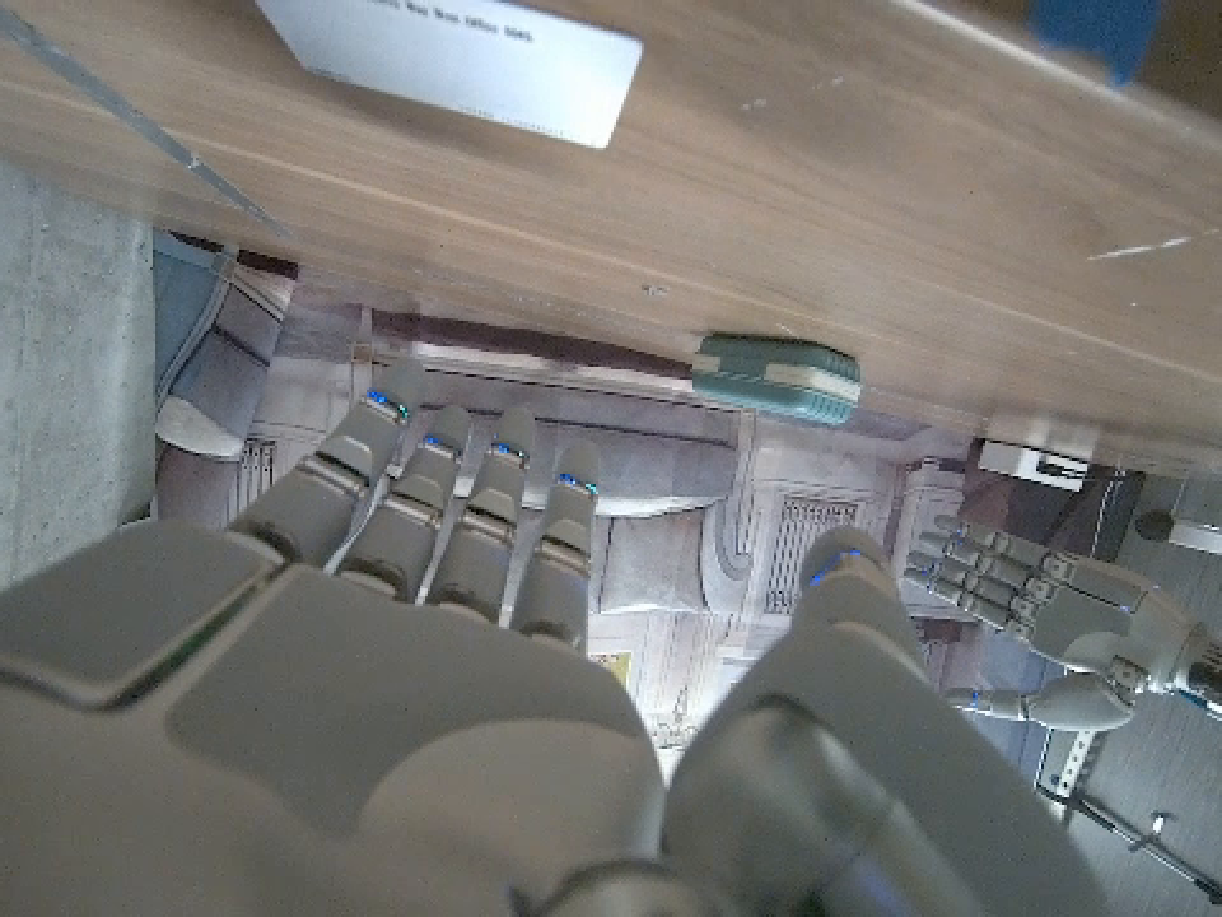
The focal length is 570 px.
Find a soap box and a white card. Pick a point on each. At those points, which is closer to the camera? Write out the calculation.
Soap box: pixel (777, 375), depth ≈ 42.6 cm
White card: pixel (456, 52), depth ≈ 13.2 cm
Comparison: 13.2 < 42.6
Closer to the camera: white card
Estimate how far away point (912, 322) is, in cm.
28.3
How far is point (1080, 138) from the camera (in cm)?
10.9
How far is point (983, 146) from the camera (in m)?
0.119
